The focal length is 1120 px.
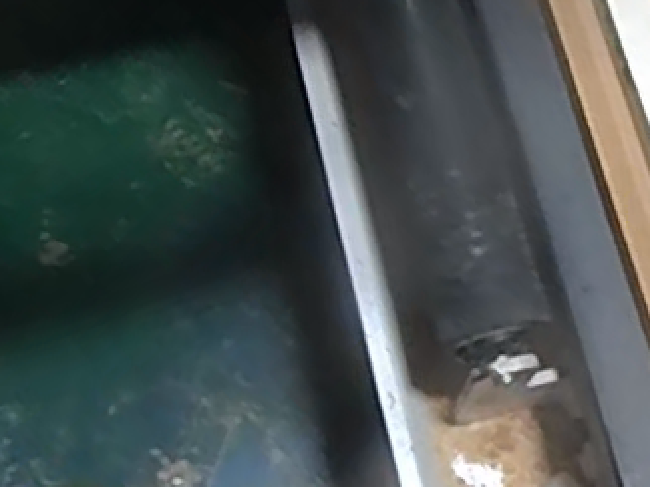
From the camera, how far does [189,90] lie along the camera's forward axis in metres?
1.51

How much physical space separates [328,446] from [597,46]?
0.93 meters

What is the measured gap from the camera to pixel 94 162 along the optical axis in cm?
153.8

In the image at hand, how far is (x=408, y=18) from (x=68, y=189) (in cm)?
108.3

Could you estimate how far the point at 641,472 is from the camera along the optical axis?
18.54 inches

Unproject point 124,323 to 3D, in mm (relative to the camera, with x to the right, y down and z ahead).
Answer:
(-262, 103, 1489)

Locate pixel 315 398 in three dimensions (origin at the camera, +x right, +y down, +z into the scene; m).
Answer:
(-0.011, 0.192, 1.399)

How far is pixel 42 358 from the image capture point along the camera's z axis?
1.48m

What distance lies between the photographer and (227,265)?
1.48m

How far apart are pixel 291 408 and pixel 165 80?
1.547 feet

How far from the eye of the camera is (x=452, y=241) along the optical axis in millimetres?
490

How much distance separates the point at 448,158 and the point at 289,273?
0.95 meters

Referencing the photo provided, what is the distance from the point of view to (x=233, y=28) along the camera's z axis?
1445 mm

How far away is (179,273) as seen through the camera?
4.917 feet

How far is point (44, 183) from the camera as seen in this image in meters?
1.54

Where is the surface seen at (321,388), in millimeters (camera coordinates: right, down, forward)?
(-4, 179, 1398)
